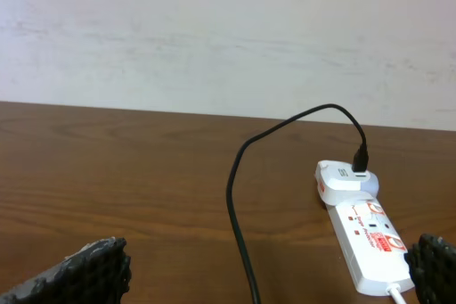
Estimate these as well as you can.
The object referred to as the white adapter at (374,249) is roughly 16.1 cm long.
